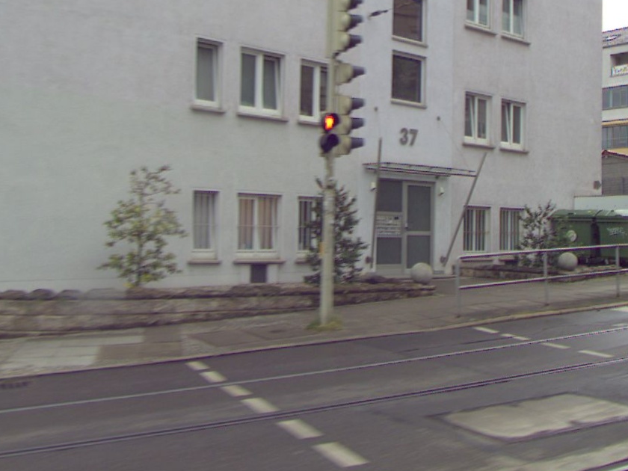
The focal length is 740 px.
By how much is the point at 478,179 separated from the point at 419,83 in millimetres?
2989

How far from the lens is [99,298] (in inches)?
408

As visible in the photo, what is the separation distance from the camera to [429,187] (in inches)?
690

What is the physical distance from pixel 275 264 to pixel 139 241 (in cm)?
383

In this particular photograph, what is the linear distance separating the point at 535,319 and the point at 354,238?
383 cm

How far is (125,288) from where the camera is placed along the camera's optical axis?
34.6 ft

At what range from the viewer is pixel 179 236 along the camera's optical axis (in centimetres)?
1342

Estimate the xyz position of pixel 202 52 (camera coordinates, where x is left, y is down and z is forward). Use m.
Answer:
(2.12, -3.35, 13.87)

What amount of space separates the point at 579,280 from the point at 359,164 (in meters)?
5.28

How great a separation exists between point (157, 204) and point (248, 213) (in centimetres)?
208

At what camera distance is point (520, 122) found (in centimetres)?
1972

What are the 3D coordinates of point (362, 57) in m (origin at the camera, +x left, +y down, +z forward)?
(-1.08, -3.78, 16.05)

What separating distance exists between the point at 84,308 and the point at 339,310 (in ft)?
12.6

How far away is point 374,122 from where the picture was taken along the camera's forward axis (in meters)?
16.3

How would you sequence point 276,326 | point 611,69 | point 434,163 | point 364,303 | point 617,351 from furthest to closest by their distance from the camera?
point 611,69 > point 434,163 > point 364,303 > point 276,326 > point 617,351

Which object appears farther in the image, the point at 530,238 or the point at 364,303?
the point at 530,238

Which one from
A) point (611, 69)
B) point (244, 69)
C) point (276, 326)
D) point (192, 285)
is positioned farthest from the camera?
point (611, 69)

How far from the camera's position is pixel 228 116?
14.0 m

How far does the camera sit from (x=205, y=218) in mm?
13997

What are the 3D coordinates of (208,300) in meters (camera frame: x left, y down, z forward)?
(1.58, 0.93, 11.08)

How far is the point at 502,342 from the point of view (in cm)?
944

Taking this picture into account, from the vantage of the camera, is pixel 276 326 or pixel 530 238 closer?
pixel 276 326

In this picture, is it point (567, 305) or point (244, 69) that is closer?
point (567, 305)
